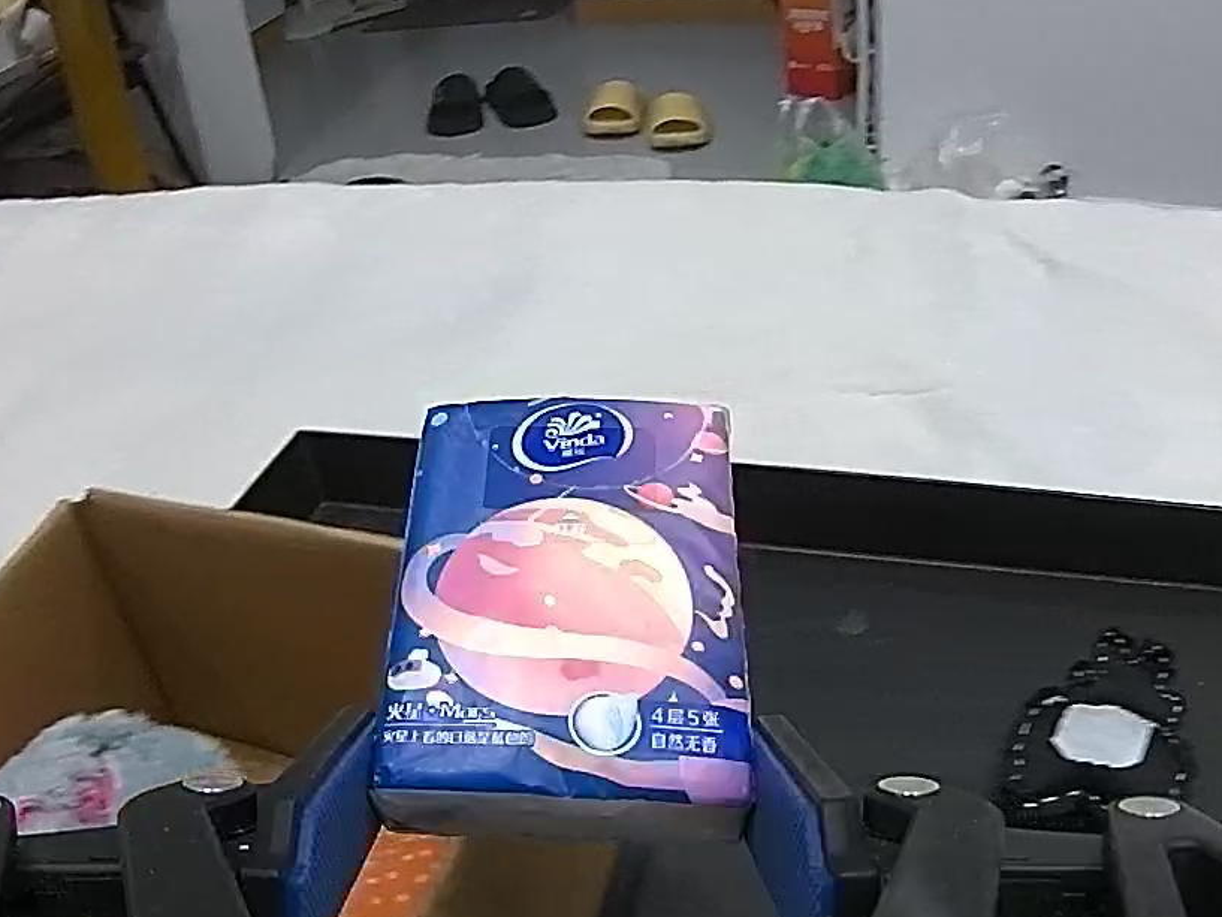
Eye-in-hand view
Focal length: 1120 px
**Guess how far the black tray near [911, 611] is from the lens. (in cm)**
35.6 cm

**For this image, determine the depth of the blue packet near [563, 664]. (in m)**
0.132 m

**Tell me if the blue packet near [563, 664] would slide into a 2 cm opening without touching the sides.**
no

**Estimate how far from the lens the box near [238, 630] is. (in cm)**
29.9 cm

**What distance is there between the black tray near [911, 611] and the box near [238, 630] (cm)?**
21.3 cm

